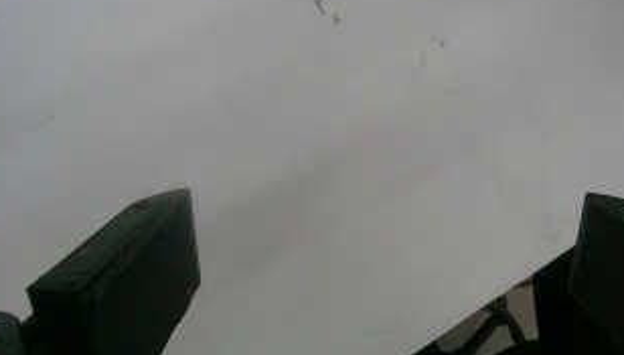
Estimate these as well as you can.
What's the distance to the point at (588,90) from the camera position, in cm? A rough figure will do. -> 22 centimetres
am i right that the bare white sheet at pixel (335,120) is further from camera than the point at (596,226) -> yes
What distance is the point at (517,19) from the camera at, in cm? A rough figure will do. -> 22 centimetres
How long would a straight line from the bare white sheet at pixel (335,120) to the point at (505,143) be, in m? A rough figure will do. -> 0.09 metres
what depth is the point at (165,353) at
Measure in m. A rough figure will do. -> 0.19 metres
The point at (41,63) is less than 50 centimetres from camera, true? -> yes
